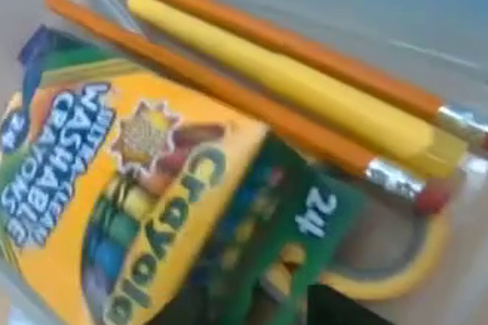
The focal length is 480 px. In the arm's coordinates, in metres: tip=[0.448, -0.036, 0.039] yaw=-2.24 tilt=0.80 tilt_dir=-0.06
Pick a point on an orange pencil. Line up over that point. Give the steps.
Orange pencil: at (312, 137)
Spot straight below the gripper: (285, 308)
Gap right in the picture ≈ 0.008 m
Gap up in the picture ≈ 0.047 m
Picture right, in the arm's axes = (cos(yaw), sin(yaw)) = (cos(-2.24), sin(-2.24)) = (-0.620, -0.784)
Picture up, in the arm's axes = (-sin(yaw), cos(yaw)) = (0.784, -0.620)
Move = gap right · picture right + gap up · picture up = 0.008 · (-0.620, -0.784) + 0.047 · (0.784, -0.620) = (0.032, -0.035) m
Goal = tip + move = (0.448, -0.036) + (0.032, -0.035) = (0.480, -0.071) m
Distance to move = √(0.032² + (-0.035)²) = 0.047 m
Lined up before moving (within 0.02 m)? 0.047 ≥ 0.02, so no
